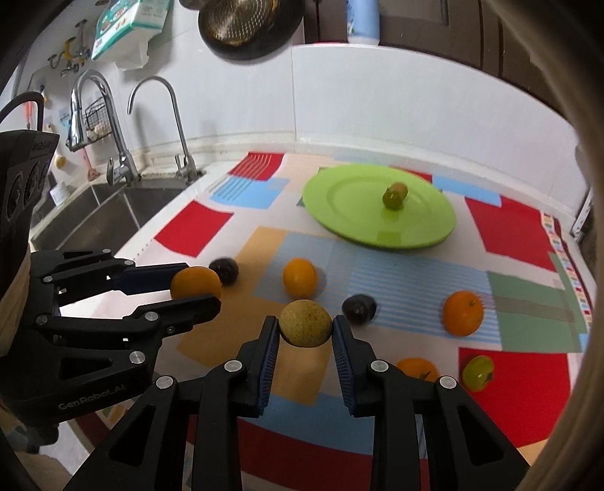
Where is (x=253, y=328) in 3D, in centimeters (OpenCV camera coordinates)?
(-4.5, 5.9, 19.2)

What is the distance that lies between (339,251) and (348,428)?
0.180 m

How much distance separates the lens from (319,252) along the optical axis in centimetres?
25.7

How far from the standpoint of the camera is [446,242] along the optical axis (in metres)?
0.264

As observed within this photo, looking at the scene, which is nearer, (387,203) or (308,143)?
(387,203)

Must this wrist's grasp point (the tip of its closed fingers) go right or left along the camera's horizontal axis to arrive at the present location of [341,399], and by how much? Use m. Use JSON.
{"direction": "right", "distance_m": 0.025}

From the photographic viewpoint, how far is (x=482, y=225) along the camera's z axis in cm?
29.0

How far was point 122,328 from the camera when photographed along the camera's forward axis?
71 millimetres

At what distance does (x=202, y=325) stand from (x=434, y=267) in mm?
249

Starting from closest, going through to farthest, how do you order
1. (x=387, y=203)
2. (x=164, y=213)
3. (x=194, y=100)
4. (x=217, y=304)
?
(x=217, y=304) → (x=387, y=203) → (x=164, y=213) → (x=194, y=100)

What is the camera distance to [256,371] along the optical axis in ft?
0.244

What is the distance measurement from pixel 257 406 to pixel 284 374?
10.8 centimetres

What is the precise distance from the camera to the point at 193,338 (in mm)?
183

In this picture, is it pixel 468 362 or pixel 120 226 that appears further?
pixel 120 226

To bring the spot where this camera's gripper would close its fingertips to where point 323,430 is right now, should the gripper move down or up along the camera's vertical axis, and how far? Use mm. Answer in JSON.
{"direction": "down", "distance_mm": 82}

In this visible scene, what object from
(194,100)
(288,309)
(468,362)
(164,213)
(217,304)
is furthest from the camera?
(194,100)

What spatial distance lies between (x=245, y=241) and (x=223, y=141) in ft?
1.132

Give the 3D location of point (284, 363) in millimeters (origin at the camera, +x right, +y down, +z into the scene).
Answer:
(-17, 81, 169)

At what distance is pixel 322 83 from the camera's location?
13.17 inches

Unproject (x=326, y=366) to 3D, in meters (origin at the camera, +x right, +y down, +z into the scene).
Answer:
(0.016, 0.083, 0.166)

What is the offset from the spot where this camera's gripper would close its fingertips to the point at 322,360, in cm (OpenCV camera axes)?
(1.2, 4.2, 4.1)

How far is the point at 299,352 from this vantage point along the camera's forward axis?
0.175 meters

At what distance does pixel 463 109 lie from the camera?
27.8 cm

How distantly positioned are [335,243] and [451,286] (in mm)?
141

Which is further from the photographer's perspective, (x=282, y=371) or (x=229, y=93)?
(x=229, y=93)

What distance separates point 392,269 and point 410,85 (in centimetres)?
32.9

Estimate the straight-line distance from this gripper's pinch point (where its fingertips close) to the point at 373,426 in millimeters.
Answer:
94
